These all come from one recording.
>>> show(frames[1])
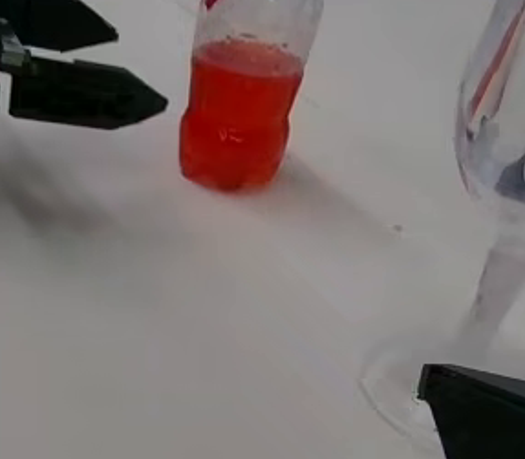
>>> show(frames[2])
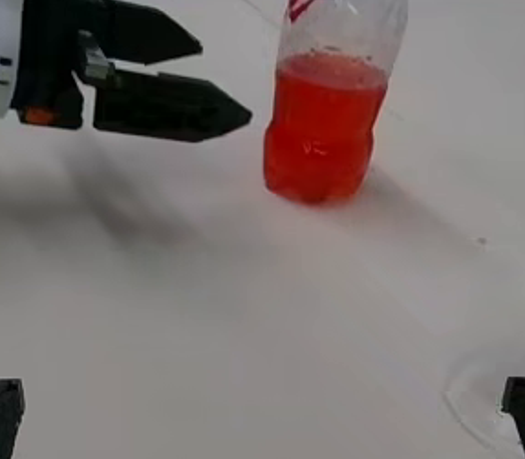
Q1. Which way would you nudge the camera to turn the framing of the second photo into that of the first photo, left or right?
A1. right

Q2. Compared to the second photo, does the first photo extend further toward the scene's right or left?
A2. right

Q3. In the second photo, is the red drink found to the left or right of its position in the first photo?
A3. right

